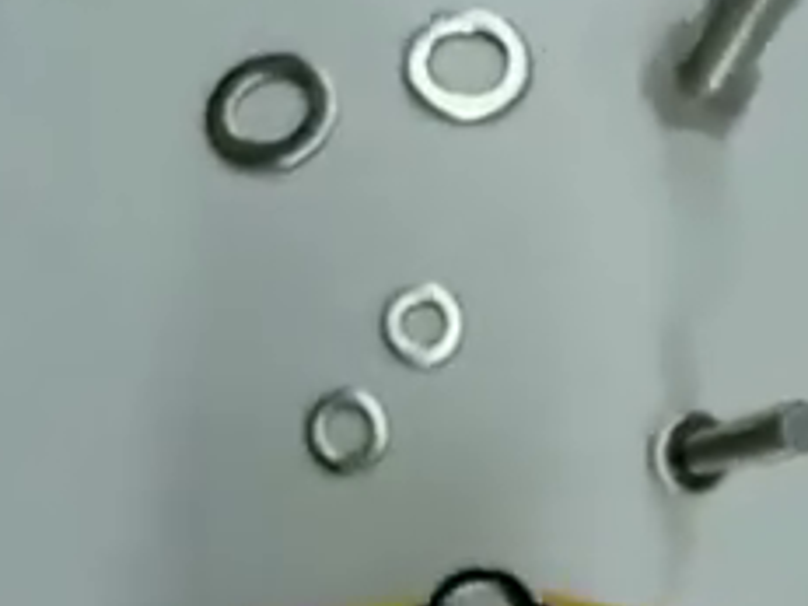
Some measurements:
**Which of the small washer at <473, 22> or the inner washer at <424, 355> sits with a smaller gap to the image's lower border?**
the inner washer

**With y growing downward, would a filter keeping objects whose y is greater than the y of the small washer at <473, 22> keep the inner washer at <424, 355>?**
yes

